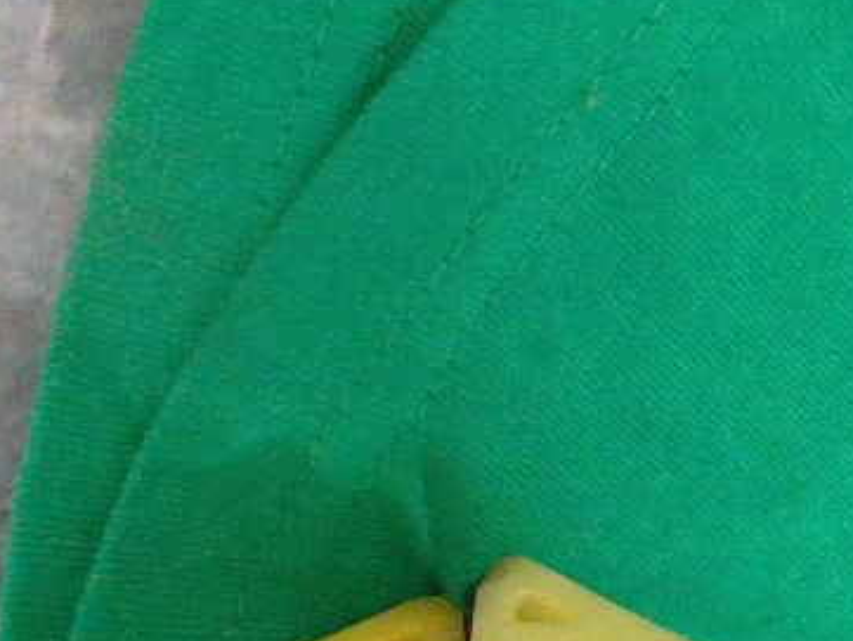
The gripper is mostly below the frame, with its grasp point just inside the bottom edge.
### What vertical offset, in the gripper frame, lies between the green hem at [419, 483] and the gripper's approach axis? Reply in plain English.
Just 1.8 centimeters up.

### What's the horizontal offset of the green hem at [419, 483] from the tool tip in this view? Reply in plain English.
0.4 centimeters left, roughly.

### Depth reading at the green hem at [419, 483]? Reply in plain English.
Approximately 8.5 centimeters.

